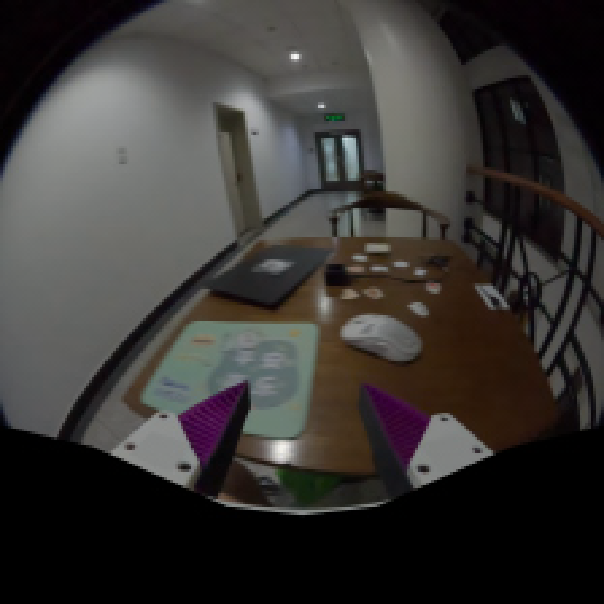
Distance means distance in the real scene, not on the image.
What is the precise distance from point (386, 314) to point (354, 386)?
167 millimetres

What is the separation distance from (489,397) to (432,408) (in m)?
0.094

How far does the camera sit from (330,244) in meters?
0.717

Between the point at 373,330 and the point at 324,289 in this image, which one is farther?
the point at 324,289

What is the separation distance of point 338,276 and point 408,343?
9.09 inches

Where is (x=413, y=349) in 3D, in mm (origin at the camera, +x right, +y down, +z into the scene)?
(160, 69, 308)

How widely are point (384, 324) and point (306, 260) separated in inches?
13.04

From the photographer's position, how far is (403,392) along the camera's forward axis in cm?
26.4

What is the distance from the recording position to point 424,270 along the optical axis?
52.0 centimetres

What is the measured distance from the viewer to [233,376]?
1.047 feet

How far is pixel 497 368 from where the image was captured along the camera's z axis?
253 millimetres

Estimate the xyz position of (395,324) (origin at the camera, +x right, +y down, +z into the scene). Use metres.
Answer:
(0.141, 0.036, 0.340)

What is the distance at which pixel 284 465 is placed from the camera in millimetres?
207

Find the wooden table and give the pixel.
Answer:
(446, 378)

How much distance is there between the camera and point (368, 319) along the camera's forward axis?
360 mm

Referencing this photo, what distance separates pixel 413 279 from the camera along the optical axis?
0.493 metres
